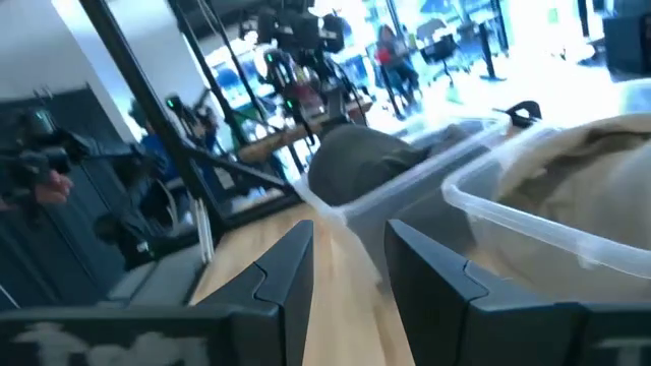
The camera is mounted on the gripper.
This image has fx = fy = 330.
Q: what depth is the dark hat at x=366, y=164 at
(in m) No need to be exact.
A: 0.44 meters
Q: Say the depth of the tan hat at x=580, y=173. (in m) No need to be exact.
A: 0.27 meters
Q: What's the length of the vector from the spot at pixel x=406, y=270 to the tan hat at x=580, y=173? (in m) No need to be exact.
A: 0.27 meters
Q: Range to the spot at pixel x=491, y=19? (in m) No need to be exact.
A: 3.92 meters
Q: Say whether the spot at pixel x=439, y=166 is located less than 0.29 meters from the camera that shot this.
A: no
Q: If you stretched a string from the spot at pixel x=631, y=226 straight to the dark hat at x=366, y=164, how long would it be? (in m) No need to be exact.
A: 0.28 meters
